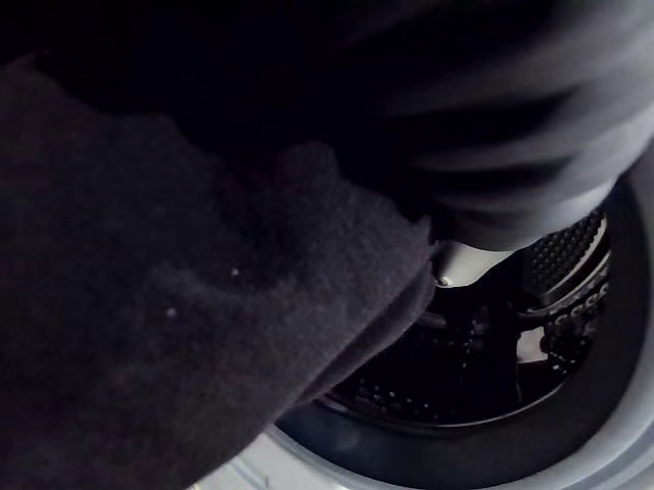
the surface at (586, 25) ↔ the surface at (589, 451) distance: 18.8cm
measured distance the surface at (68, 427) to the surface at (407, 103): 8.2cm
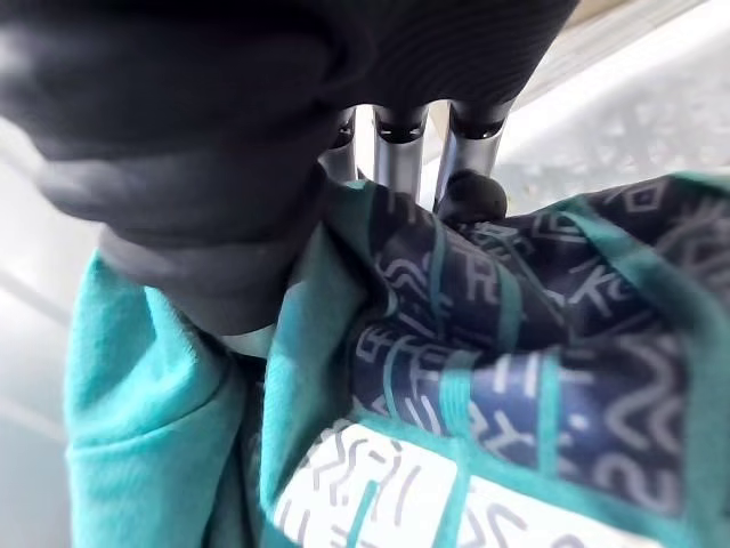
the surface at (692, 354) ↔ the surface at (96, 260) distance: 11.0cm
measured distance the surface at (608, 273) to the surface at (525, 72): 4.4cm
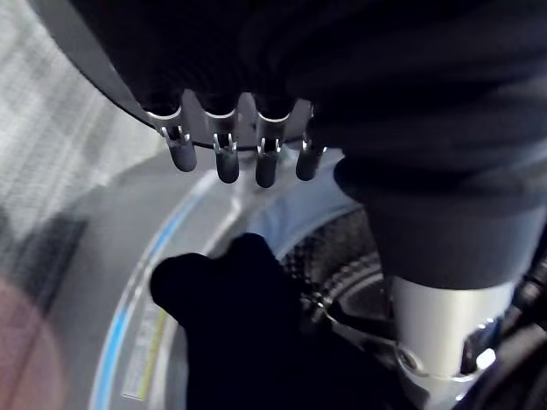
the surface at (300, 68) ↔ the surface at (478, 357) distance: 12.1cm
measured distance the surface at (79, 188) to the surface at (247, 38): 43.6cm
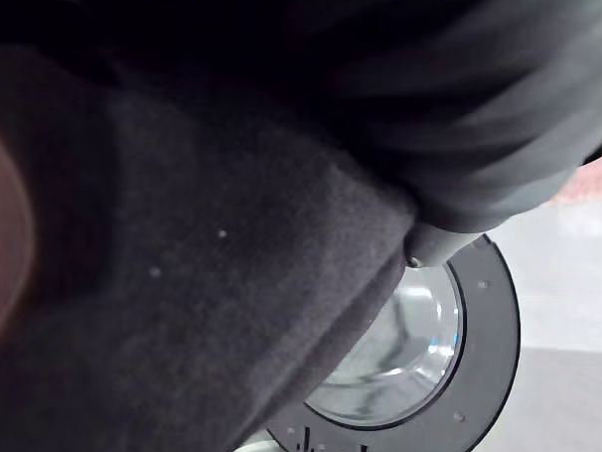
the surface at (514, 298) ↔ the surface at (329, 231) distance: 43.5cm
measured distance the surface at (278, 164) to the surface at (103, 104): 4.6cm
